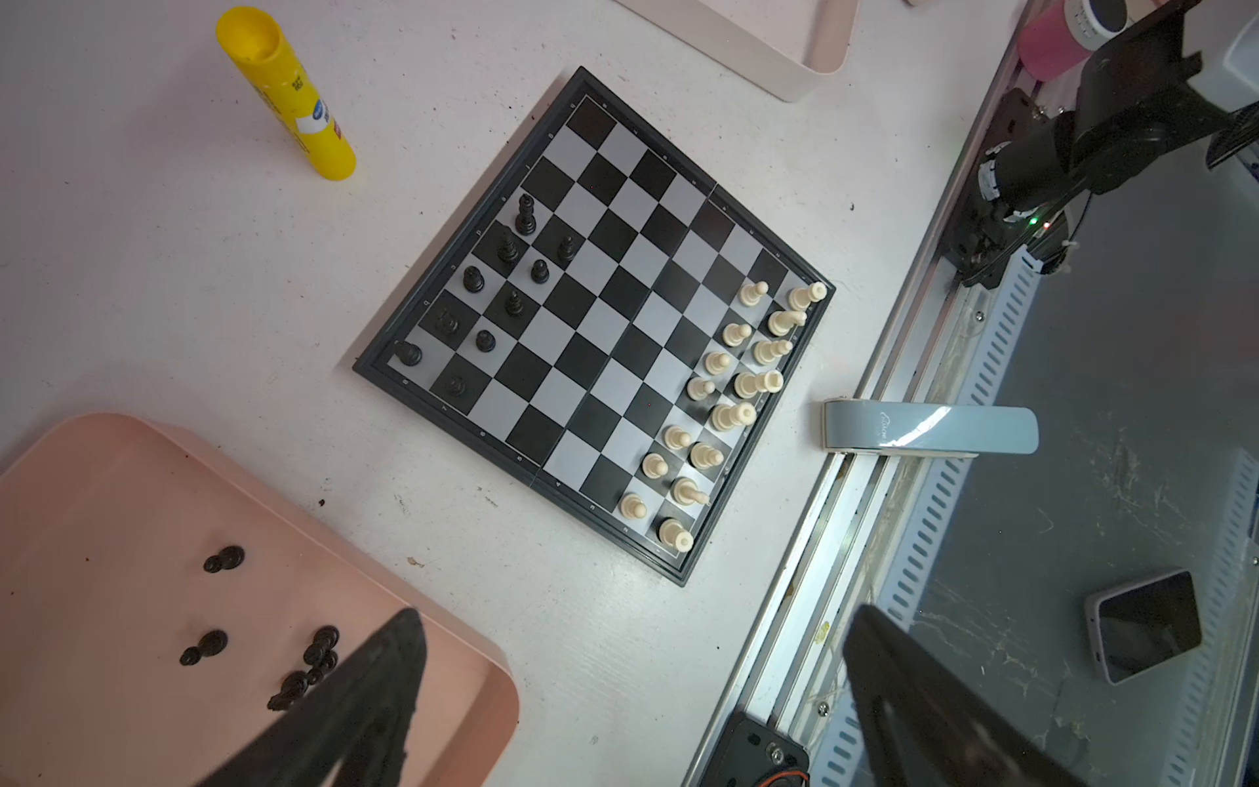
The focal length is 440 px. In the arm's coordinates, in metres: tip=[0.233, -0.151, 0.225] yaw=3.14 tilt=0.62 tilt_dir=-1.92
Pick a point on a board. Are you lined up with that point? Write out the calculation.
Board: at (566, 403)
Going straight down, the gripper lands at: (556, 509)
Error right in the image ~ 0.005 m
Error up in the image ~ 0.065 m
Image right, in the arm's axes = (cos(yaw), sin(yaw)) = (cos(3.14), sin(3.14)) = (-1.000, 0.002)
Image up, in the arm's axes = (-sin(yaw), cos(yaw)) = (-0.002, -1.000)
Move = error right * image right + error up * image up = 0.005 * (-1.000, 0.002) + 0.065 * (-0.002, -1.000) = (-0.005, -0.065) m
New position = tip + move = (0.233, -0.151) + (-0.005, -0.065) = (0.228, -0.216) m
Distance to move = sqrt((-0.005)**2 + (-0.065)**2) = 0.065 m
Lined up (within 0.02 m)? 0.065 >= 0.02, so no
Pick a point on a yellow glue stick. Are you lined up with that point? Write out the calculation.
Yellow glue stick: at (251, 39)
Going straight down, the gripper lands at: (556, 509)
Error right in the image ~ -0.145 m
Error up in the image ~ 0.210 m
Image right, in the arm's axes = (cos(yaw), sin(yaw)) = (cos(3.14), sin(3.14)) = (-1.000, 0.002)
Image up, in the arm's axes = (-sin(yaw), cos(yaw)) = (-0.002, -1.000)
Move = error right * image right + error up * image up = -0.145 * (-1.000, 0.002) + 0.210 * (-0.002, -1.000) = (0.145, -0.210) m
New position = tip + move = (0.233, -0.151) + (0.145, -0.210) = (0.378, -0.361) m
Distance to move = sqrt(0.145**2 + (-0.210)**2) = 0.255 m
Lined up (within 0.02 m)? 0.255 >= 0.02, so no
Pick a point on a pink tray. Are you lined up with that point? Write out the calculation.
Pink tray: at (124, 501)
Going straight down, the gripper lands at: (556, 509)
Error right in the image ~ -0.234 m
Error up in the image ~ 0.012 m
Image right, in the arm's axes = (cos(yaw), sin(yaw)) = (cos(3.14), sin(3.14)) = (-1.000, 0.002)
Image up, in the arm's axes = (-sin(yaw), cos(yaw)) = (-0.002, -1.000)
Move = error right * image right + error up * image up = -0.234 * (-1.000, 0.002) + 0.012 * (-0.002, -1.000) = (0.234, -0.012) m
New position = tip + move = (0.233, -0.151) + (0.234, -0.012) = (0.467, -0.163) m
Distance to move = sqrt(0.234**2 + (-0.012)**2) = 0.234 m
Lined up (within 0.02 m)? 0.234 >= 0.02, so no
